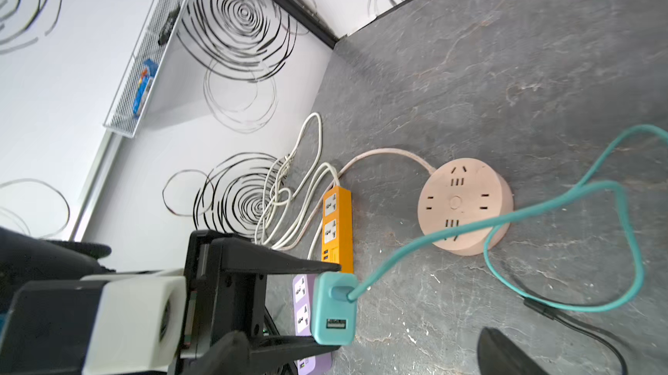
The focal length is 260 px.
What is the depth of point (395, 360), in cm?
31.8
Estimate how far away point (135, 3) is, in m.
0.574
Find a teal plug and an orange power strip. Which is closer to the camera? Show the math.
Teal plug: pixel (333, 309), depth ≈ 16.1 cm
Orange power strip: pixel (338, 198), depth ≈ 46.6 cm
Compare the depths: 16.1 < 46.6
Closer: teal plug
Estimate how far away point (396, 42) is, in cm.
53.4
